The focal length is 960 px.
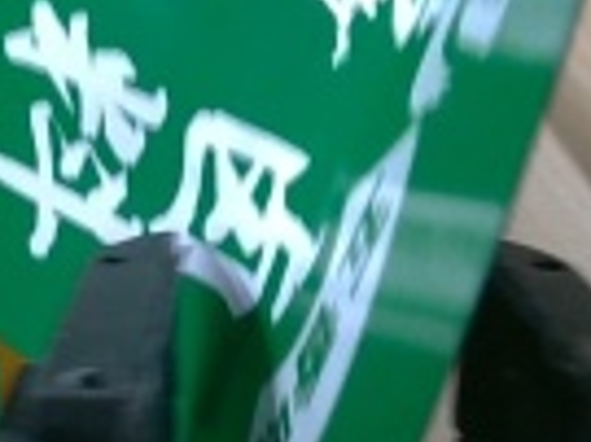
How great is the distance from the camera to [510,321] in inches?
3.47

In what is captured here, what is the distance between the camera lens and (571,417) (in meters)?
0.075

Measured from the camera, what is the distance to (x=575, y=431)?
74 millimetres

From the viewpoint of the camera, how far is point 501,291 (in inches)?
3.58

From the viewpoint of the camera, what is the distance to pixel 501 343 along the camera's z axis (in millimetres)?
90

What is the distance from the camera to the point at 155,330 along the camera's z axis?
0.269 ft

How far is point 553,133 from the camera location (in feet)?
0.684
